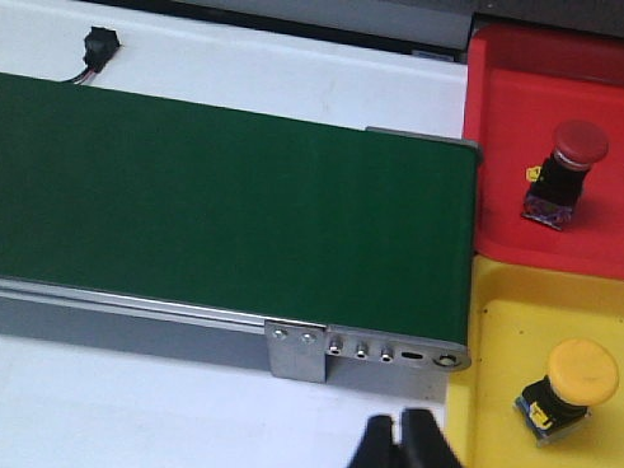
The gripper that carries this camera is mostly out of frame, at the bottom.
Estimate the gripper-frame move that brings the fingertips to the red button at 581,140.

right by 5 in, up by 1 in, forward by 13 in

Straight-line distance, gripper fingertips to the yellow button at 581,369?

9 in

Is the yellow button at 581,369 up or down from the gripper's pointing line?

down

